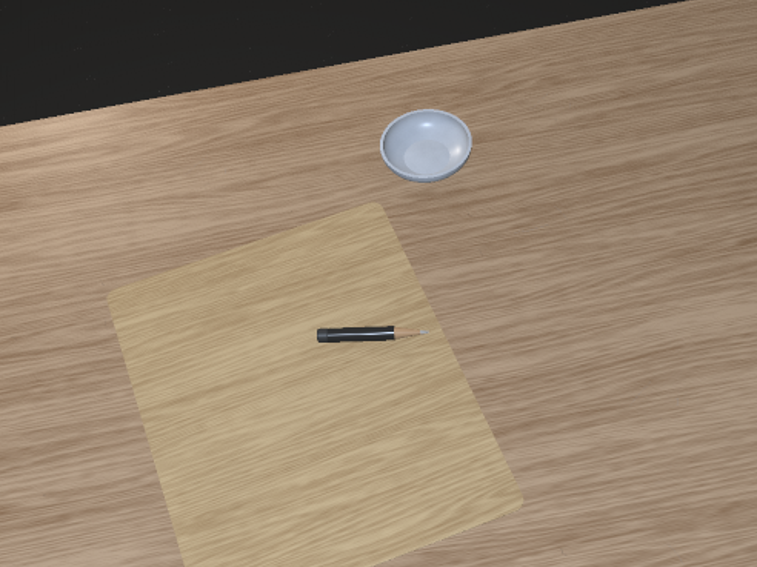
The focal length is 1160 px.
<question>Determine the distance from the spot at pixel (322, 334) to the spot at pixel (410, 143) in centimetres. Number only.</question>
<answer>23.9</answer>
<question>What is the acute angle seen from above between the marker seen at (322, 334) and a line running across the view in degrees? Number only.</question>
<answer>1</answer>
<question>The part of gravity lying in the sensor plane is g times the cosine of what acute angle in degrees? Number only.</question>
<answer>54</answer>
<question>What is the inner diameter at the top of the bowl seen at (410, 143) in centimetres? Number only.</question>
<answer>8.2</answer>
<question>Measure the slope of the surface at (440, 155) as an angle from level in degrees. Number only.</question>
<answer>1</answer>
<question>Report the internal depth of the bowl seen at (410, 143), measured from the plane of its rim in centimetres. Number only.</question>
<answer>2.0</answer>
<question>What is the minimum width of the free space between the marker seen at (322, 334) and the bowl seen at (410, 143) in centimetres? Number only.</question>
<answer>15.9</answer>
